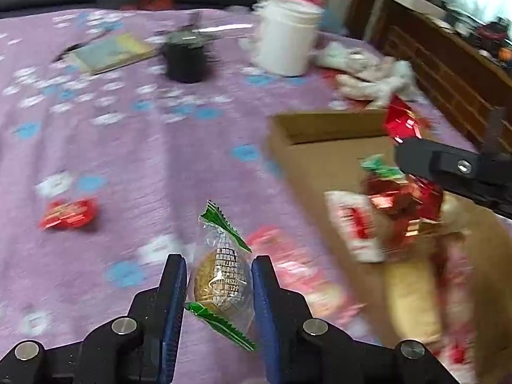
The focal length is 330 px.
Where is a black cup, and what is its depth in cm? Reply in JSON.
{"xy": [187, 58], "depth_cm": 37.7}
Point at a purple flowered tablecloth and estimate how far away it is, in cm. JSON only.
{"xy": [10, 158], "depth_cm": 26.2}
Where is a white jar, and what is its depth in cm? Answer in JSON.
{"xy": [288, 37], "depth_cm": 41.4}
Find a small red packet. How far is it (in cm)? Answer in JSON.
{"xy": [68, 214], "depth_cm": 22.2}
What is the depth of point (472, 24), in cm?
83.5
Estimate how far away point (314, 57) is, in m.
0.52
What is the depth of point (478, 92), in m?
0.75
